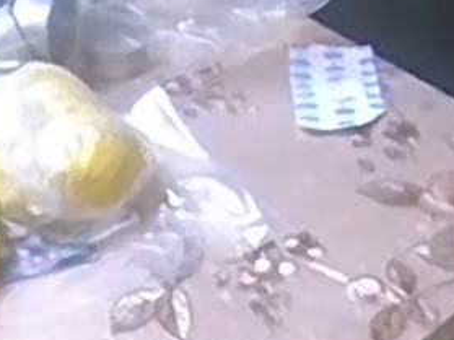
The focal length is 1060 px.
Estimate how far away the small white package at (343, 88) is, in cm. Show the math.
Endpoints: (290, 88), (381, 88)
True size ~ 5.0 cm
Apparent size = 381 - 290 = 91 px
Depth = focal length * true size / apparent size = 1060 * 5.0 / 91 = 58.2 cm
